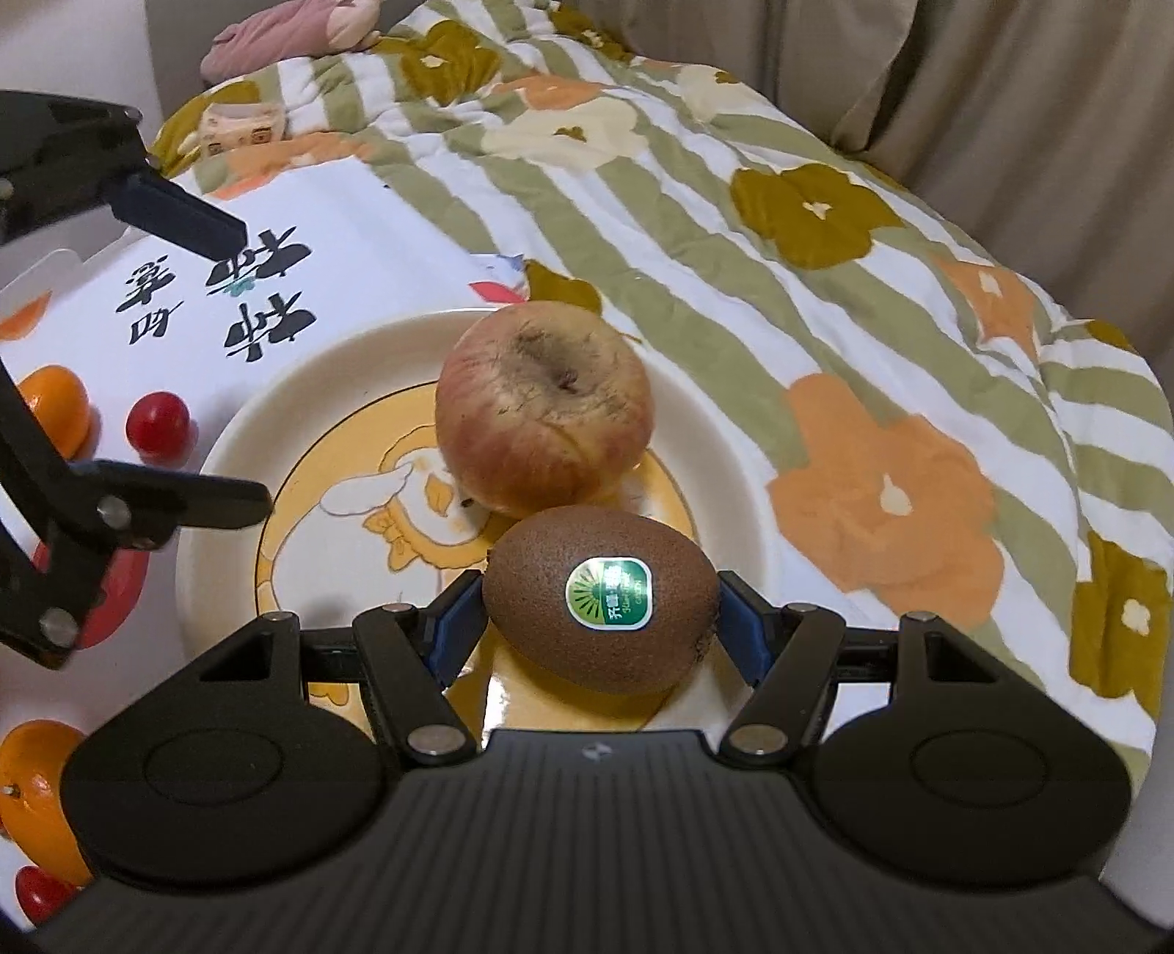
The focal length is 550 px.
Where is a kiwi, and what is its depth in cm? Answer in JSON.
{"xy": [602, 599], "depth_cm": 11.5}
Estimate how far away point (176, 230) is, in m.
0.125
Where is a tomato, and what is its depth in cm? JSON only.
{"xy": [156, 424], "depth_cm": 18.0}
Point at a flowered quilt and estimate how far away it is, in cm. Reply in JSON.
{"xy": [844, 294], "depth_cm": 58.2}
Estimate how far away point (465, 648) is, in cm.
11.3
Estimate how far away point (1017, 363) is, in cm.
58.1
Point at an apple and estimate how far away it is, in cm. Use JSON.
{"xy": [544, 408], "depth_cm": 15.1}
